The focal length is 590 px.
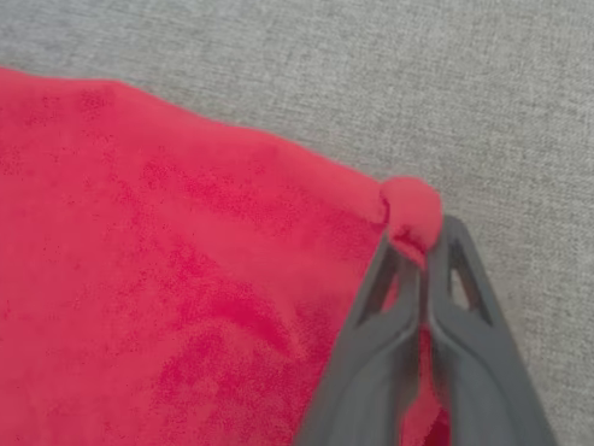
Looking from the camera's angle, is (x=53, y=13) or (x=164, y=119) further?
(x=53, y=13)

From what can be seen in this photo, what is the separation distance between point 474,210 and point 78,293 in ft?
0.313

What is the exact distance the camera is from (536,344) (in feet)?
0.422

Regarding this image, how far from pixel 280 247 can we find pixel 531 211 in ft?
0.206

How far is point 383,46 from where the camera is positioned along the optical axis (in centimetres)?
16.5

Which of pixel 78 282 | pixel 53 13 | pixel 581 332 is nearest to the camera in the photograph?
pixel 581 332

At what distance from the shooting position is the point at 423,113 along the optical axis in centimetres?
15.5

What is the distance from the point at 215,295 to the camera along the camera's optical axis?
0.147 m

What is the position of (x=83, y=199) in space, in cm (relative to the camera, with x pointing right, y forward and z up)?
(-5.1, 16.2, 0.6)

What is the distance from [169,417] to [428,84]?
104mm

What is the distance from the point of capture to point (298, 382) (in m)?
0.136

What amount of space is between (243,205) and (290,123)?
0.025 m

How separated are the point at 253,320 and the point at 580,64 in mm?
111

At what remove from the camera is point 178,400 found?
141mm

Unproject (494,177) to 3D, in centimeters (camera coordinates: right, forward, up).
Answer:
(5.0, 14.5, 1.2)

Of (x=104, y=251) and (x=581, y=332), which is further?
(x=104, y=251)

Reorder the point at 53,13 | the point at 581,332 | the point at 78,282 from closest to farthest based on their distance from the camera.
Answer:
the point at 581,332 → the point at 78,282 → the point at 53,13

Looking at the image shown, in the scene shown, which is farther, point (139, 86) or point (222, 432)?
point (139, 86)

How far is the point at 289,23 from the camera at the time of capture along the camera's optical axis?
17.3 centimetres

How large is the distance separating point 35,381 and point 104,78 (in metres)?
0.078

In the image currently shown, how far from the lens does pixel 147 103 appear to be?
0.546 feet

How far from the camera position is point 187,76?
0.170m

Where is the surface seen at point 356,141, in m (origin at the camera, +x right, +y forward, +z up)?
(0.015, 0.155, 0.021)
